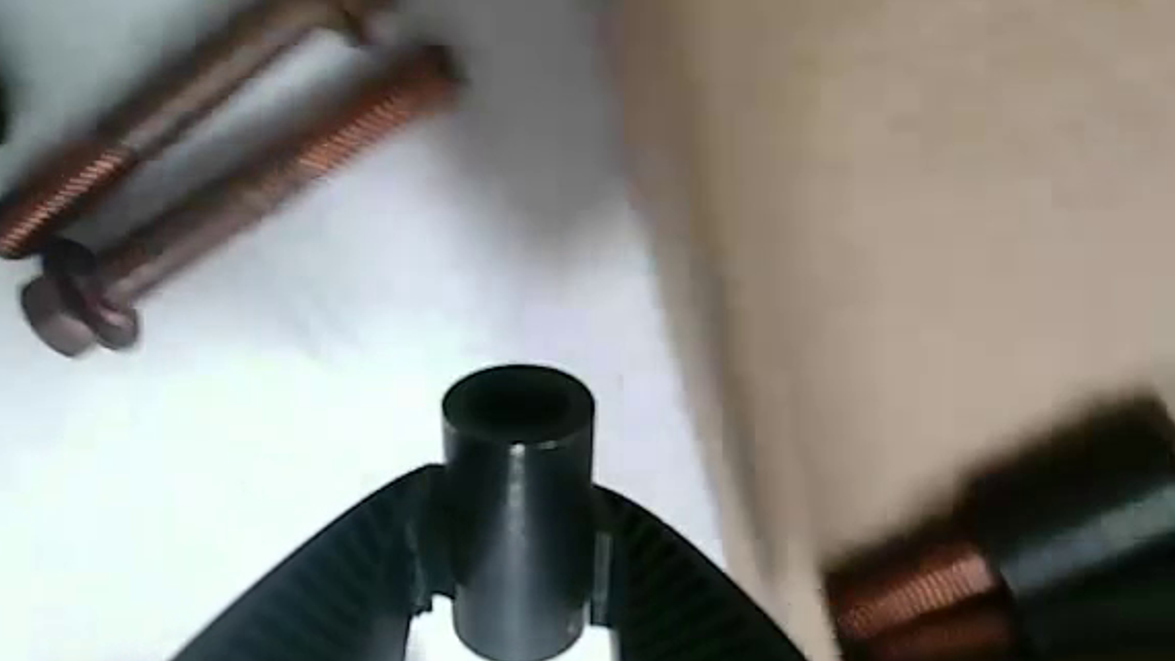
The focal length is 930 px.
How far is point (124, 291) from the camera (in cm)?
14.6
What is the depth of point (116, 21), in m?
0.139
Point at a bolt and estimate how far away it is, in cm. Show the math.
Pixel: (79, 307)
Endpoints: (31, 326), (449, 102)
Size in the image = sqrt((449 - 31)^2 + (326 - 102)^2) = 474 px
Real size: about 7.3 cm
Distance from the camera = focal length * real size / size in the image = 930 * 7.3 / 474 = 14.3 cm
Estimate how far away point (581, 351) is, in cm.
16.4
